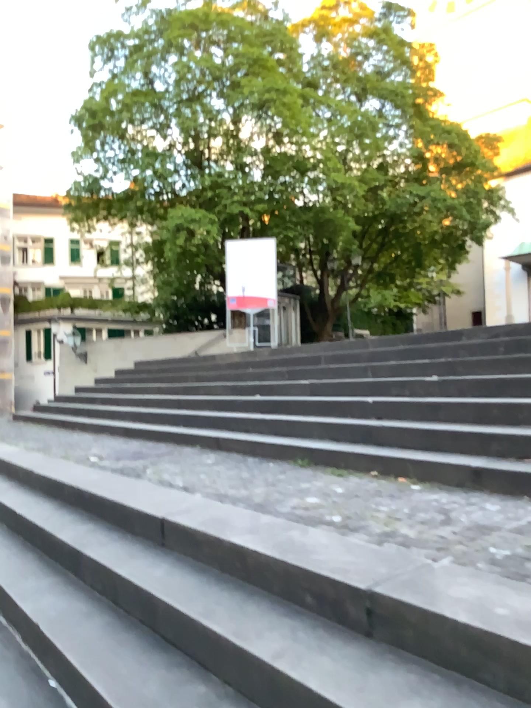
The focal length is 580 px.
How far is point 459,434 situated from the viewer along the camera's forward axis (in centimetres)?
369

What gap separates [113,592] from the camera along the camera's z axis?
2492mm

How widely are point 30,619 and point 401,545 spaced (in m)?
1.54

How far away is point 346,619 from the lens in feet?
6.00

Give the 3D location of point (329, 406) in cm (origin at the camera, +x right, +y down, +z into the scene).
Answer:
(55, 51, 495)

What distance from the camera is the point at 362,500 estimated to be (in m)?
2.94

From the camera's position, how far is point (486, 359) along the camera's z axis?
437 cm

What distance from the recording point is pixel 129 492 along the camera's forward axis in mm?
3252

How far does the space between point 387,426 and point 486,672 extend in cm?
280

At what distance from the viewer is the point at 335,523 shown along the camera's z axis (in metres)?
2.38

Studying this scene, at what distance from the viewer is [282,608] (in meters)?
2.03

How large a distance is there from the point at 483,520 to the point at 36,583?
200 cm

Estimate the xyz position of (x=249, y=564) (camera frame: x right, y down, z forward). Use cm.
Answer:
(-6, 82, 221)

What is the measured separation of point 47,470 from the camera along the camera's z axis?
4.12m

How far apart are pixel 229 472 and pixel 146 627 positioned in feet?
4.47

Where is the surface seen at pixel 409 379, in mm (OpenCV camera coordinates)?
(1170, 263, 4715)

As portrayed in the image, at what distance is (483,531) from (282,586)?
0.87 metres
